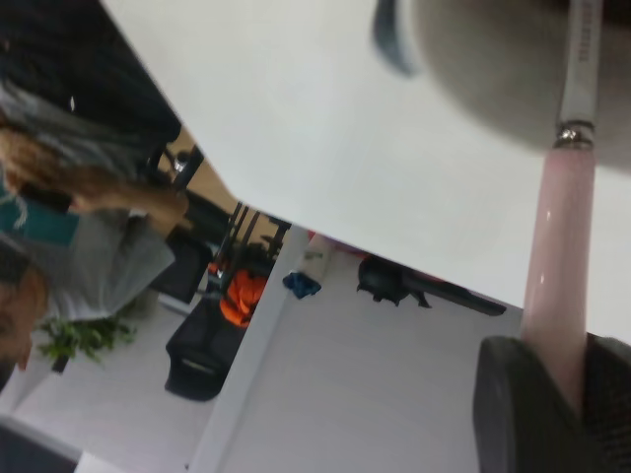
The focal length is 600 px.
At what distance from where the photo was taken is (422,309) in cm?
147.5

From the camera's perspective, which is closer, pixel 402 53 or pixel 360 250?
pixel 402 53

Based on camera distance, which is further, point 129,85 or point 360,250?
point 360,250

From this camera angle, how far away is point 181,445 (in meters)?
4.595

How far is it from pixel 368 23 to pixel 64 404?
5.177 m

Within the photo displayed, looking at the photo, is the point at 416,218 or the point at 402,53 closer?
the point at 402,53

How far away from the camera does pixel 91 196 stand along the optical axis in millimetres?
1226

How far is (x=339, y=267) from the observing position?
1.542 meters

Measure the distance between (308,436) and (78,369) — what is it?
4.023m

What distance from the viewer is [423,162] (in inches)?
16.31

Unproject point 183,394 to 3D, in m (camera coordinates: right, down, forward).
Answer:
(-0.805, 0.885, 3.538)

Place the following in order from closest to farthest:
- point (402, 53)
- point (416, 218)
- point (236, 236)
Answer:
1. point (402, 53)
2. point (416, 218)
3. point (236, 236)

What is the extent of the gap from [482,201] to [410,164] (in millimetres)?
59

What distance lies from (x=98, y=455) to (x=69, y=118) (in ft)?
13.498

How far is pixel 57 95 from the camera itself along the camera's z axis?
1188 mm

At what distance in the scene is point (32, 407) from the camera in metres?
4.872

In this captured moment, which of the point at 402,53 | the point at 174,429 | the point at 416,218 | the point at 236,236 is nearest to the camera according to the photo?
the point at 402,53

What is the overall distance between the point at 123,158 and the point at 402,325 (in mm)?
752

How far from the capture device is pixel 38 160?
46.12 inches

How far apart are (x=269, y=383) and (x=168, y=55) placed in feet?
3.754

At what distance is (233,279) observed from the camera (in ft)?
10.743

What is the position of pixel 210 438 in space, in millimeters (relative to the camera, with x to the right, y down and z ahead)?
(-265, 464, 1444)

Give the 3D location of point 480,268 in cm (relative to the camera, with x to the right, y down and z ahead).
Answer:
(14.8, 2.4, 56.7)
